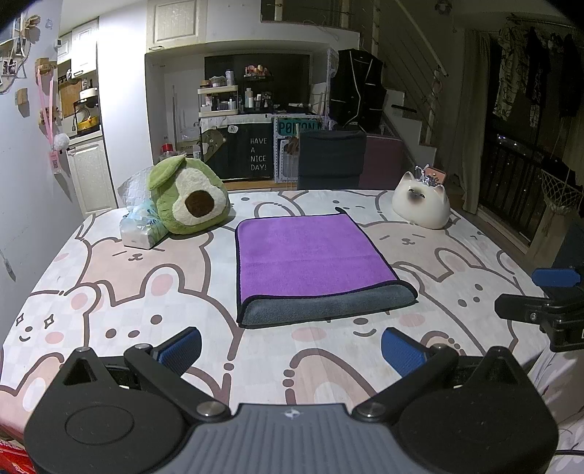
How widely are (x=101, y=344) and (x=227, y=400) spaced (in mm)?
225

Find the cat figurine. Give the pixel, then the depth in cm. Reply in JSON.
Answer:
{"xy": [422, 205], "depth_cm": 63.9}

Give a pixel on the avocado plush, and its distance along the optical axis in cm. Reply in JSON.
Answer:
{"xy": [189, 200], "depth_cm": 55.9}

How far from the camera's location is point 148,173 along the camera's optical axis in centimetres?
54.2

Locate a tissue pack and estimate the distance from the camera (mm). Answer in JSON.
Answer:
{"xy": [139, 229], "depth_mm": 518}

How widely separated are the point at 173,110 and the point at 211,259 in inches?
90.00

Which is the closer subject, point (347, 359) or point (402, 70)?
point (347, 359)

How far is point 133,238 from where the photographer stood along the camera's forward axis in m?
0.532

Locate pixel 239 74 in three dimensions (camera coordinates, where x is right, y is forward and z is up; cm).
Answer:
(-42.5, 181.2, 158.0)

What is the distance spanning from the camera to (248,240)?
0.572 m

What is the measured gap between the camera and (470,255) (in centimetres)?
56.4

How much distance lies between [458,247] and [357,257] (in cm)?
29.7

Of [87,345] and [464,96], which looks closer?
[87,345]

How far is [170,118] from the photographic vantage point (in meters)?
2.084

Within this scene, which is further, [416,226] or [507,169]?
[507,169]

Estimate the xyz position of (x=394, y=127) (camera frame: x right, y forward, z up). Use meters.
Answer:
(0.908, 2.058, 1.229)

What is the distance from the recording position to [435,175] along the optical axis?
653 mm

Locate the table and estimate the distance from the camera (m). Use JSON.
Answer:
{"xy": [108, 291], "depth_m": 0.430}

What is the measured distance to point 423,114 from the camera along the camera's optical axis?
2024mm

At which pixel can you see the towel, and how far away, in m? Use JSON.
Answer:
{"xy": [310, 262], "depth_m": 0.517}

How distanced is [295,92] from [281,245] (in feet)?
7.330

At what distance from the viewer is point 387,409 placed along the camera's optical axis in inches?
2.35
